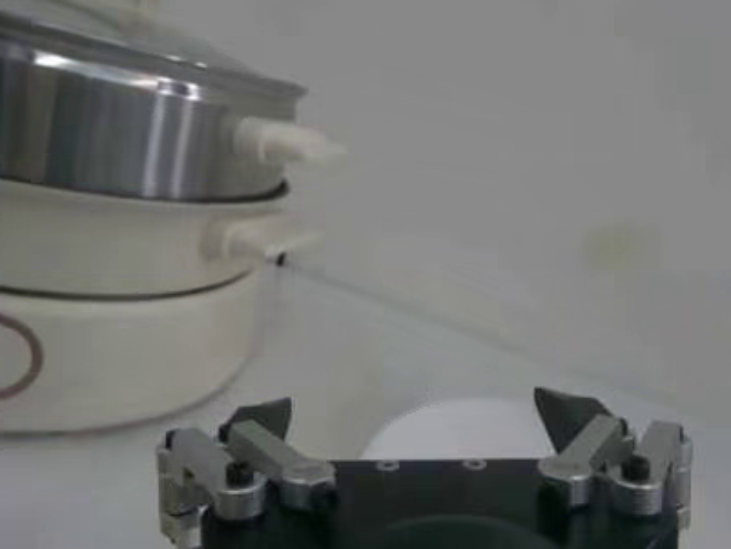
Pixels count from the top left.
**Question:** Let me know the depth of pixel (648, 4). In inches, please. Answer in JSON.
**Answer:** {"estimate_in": 21.9}

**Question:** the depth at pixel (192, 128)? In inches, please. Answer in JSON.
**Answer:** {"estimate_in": 12.7}

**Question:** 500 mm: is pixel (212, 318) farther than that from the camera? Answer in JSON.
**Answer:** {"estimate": false}

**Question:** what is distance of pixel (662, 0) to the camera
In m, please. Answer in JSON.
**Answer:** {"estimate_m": 0.551}

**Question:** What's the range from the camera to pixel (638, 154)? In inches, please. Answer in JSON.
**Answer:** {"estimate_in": 23.2}

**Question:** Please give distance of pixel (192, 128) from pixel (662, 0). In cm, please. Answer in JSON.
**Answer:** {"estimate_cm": 47.5}

